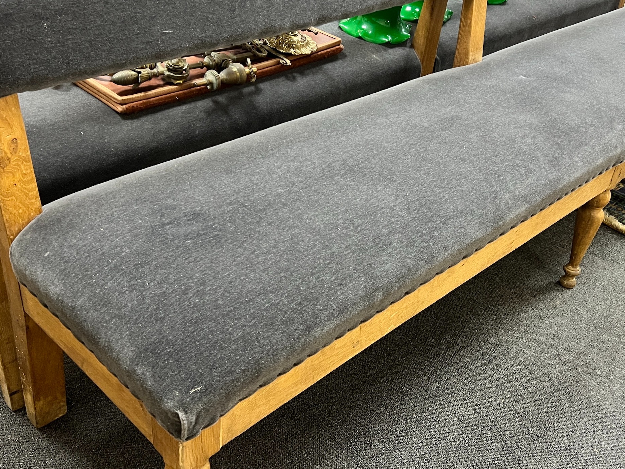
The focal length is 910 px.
> Please compute the straight-line distance between the spot at pixel [476, 403] and the wooden display board at [187, 88]. I need it in metres. A rough figure will do.
Around 1.2 meters
> Which is farther away in this picture, the spot at pixel [216, 276] or the spot at pixel [476, 403]?
The spot at pixel [476, 403]
> Of the two, the spot at pixel [361, 192] and the spot at pixel [465, 378], which one is farther back?
The spot at pixel [465, 378]
> Checking: how far is the wooden display board from my camera right now in metres? A rough figure will do.
Around 2.5 meters
